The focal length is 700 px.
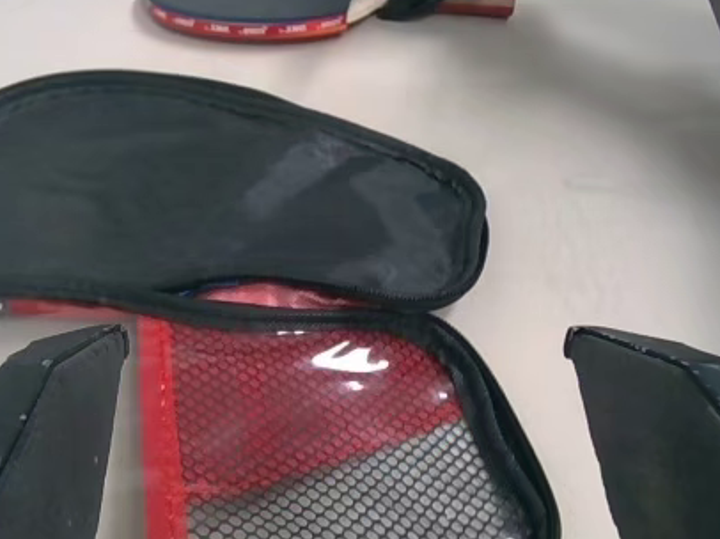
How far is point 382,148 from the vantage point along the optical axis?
337mm

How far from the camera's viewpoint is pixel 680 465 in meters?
0.078

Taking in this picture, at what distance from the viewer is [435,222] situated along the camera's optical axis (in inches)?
11.75

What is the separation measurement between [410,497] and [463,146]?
0.648ft

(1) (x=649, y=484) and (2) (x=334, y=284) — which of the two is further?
(2) (x=334, y=284)

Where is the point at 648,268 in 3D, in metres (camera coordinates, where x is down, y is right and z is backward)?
(0.000, 0.115, -0.292)

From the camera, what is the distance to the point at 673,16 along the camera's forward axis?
0.467 meters

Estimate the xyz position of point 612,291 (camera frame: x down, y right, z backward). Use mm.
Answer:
(9, 97, -281)

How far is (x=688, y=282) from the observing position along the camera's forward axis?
28.7 cm

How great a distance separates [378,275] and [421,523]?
3.84 inches

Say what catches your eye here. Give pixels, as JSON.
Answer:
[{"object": "black mesh pocket", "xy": [328, 472]}]

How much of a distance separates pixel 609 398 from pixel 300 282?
0.550 feet

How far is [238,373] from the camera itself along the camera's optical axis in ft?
0.751

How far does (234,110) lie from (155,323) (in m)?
0.150

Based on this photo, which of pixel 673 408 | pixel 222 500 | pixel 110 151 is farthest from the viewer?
pixel 110 151

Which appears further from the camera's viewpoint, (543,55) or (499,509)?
(543,55)

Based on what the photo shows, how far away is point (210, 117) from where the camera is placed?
0.345 metres

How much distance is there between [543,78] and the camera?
1.326ft
